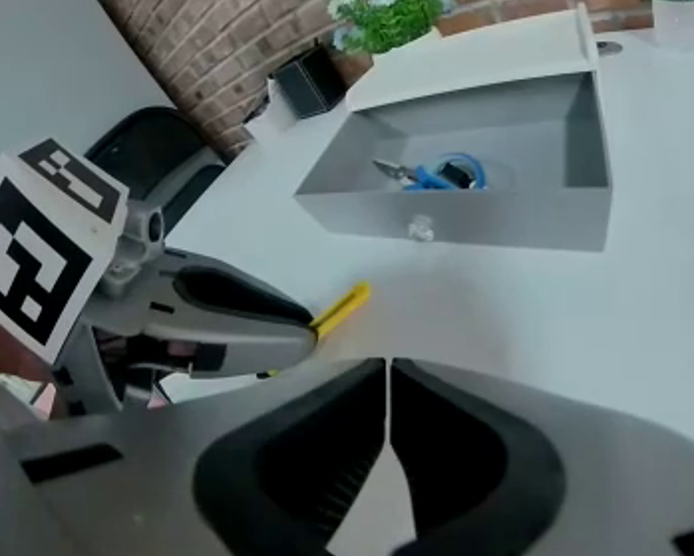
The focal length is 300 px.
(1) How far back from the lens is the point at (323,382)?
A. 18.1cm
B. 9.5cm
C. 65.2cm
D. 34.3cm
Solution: B. 9.5cm
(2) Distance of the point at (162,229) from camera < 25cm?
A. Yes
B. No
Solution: A. Yes
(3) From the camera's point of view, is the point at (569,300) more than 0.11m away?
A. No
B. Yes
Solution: B. Yes
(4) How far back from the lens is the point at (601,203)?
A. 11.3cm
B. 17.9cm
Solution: A. 11.3cm
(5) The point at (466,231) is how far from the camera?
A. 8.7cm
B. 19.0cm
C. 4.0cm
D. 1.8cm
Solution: B. 19.0cm
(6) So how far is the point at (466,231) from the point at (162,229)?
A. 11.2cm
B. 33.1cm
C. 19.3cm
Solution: C. 19.3cm
